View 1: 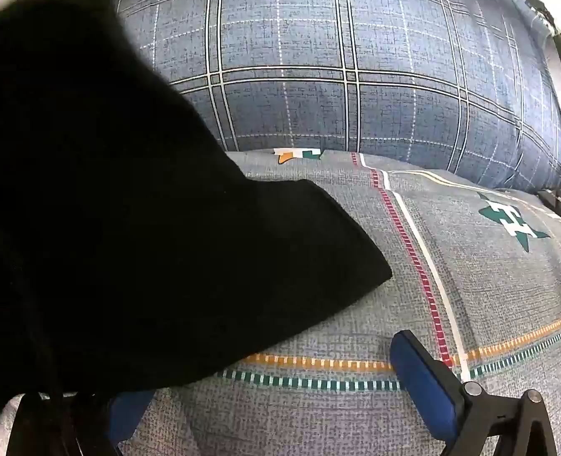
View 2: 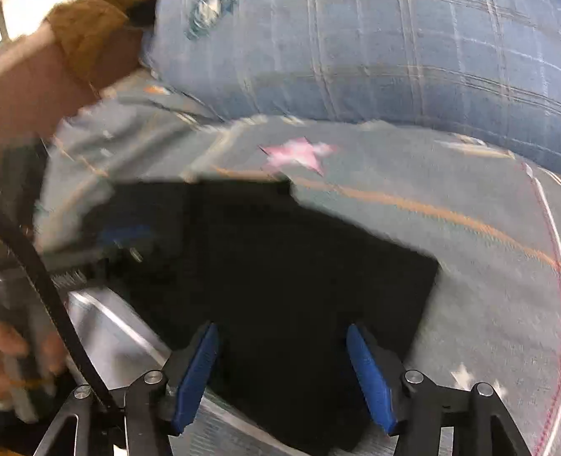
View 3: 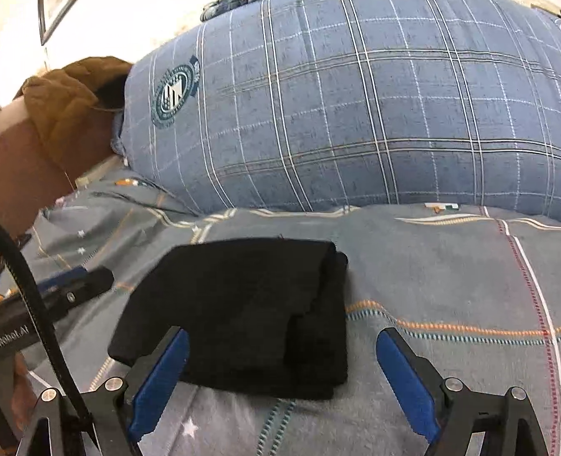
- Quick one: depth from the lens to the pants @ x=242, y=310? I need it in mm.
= 175
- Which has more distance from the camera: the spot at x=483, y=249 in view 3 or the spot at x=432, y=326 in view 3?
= spot at x=483, y=249 in view 3
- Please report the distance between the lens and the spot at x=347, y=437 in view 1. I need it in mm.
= 73
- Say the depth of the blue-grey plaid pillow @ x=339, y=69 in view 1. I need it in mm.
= 259
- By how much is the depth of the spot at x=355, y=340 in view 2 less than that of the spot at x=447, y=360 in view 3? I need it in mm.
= 54
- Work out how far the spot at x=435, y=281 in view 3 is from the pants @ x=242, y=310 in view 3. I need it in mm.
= 184
